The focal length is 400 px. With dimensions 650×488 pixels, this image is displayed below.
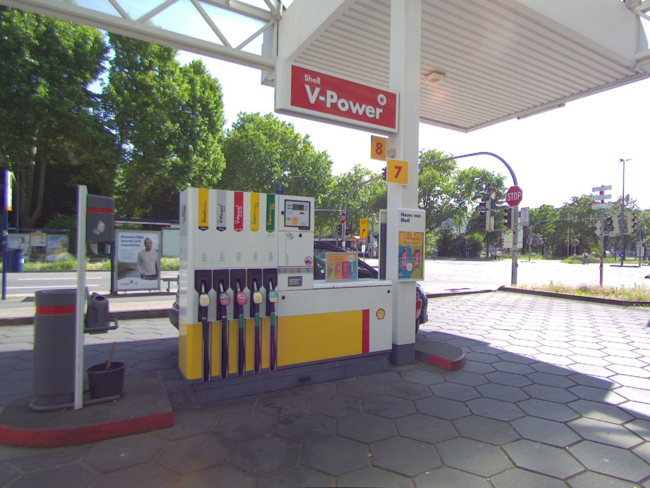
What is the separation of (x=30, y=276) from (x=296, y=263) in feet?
63.0

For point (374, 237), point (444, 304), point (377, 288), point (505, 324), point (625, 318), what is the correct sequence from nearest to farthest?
point (377, 288)
point (374, 237)
point (505, 324)
point (625, 318)
point (444, 304)

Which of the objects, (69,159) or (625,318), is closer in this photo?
(625,318)

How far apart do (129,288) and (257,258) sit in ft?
38.2

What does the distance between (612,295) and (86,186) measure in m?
45.7

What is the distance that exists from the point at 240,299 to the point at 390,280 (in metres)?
2.02

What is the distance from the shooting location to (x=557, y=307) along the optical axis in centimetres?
984

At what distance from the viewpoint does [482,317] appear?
834cm

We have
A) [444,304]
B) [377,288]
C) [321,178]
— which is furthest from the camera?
[321,178]

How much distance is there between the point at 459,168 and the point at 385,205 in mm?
68189

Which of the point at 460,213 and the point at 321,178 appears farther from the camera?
the point at 460,213

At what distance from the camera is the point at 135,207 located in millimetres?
41819

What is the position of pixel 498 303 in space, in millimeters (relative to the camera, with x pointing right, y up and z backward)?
(4605, -1525, -10410)

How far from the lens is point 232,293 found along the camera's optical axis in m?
3.78

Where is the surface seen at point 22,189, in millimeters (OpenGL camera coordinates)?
(-26274, 4565, -36009)

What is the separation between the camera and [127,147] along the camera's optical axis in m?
40.2

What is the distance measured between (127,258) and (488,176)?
6287cm

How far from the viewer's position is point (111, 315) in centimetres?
835

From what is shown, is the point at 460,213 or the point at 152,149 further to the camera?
the point at 460,213

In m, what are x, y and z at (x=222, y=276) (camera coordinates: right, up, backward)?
(-0.95, -0.29, -3.76)

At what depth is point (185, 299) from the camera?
364 centimetres

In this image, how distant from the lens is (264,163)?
52520 millimetres

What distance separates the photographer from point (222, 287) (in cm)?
376
